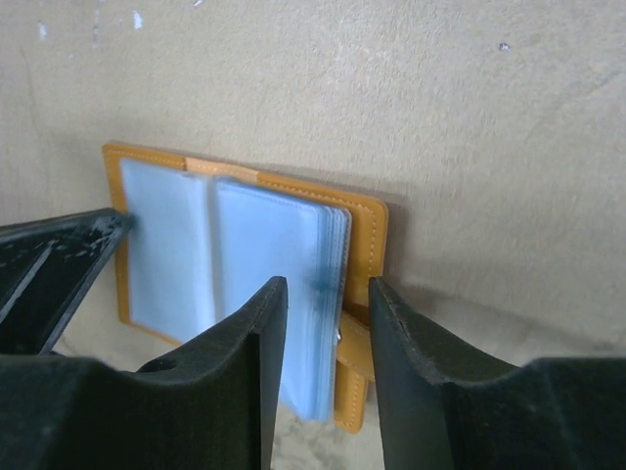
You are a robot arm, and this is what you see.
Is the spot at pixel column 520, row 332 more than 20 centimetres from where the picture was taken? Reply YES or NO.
NO
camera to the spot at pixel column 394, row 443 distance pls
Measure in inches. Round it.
About 3 inches
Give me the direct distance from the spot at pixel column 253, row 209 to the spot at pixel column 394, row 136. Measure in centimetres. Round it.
About 6 centimetres
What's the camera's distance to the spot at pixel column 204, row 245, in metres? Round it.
About 0.20 metres
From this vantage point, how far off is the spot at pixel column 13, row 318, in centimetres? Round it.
About 19 centimetres
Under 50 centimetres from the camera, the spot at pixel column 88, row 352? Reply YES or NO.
YES
